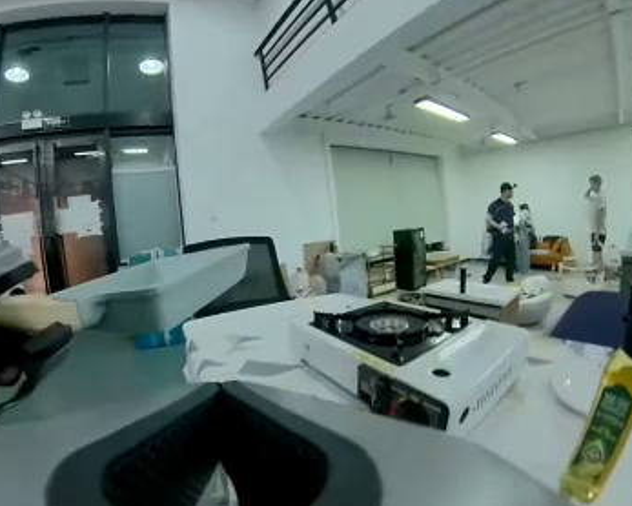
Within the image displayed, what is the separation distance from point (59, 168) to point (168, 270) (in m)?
3.54

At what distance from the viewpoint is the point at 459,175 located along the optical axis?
18.965 ft

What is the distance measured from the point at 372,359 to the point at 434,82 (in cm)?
372.2

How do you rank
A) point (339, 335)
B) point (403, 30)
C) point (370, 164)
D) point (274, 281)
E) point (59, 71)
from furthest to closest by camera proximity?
point (370, 164), point (59, 71), point (403, 30), point (274, 281), point (339, 335)

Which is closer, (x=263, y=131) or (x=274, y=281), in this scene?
(x=274, y=281)

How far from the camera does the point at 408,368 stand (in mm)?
341

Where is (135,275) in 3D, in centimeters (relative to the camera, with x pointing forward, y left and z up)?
(34.5, 26.2, -3.6)

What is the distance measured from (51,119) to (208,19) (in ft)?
8.63

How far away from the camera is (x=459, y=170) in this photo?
228.48 inches

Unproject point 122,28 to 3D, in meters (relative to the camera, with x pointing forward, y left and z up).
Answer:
(2.560, 2.449, 3.289)

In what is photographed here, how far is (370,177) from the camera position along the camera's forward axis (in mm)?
4854

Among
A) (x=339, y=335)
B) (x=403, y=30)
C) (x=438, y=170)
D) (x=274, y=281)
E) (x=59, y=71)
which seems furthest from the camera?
(x=438, y=170)

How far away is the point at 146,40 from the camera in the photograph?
277.7cm

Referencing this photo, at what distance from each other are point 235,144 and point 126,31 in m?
2.39

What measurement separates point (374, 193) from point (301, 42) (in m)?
2.77

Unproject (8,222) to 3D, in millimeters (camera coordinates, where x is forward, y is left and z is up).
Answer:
(1933, 3599, 376)

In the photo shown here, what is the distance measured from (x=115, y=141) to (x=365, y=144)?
3.91m

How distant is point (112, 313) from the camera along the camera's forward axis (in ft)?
0.58

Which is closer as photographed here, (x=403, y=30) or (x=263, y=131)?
(x=403, y=30)

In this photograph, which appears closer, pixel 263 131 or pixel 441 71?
pixel 441 71

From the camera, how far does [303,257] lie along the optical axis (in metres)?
4.08

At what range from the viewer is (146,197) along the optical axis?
9.769 ft

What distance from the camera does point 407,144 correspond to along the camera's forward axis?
17.276 ft
